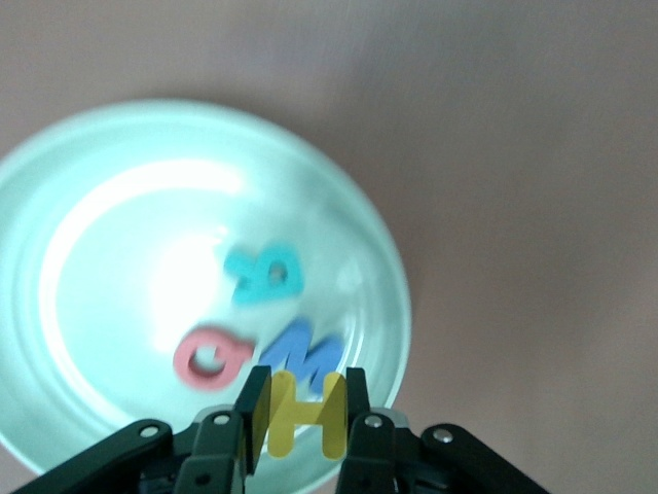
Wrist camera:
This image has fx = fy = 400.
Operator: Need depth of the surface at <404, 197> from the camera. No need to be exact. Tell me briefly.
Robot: The depth is 19cm.
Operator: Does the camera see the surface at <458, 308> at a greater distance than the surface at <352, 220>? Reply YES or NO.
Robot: YES
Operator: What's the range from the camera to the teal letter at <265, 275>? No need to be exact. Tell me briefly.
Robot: That's 19cm.
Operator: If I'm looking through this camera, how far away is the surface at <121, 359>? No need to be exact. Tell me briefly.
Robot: Close to 20cm.
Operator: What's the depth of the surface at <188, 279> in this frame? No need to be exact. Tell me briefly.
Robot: Its depth is about 19cm.
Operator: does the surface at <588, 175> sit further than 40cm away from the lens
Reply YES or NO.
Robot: NO
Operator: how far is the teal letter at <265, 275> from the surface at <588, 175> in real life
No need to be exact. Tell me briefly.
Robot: I get 17cm.
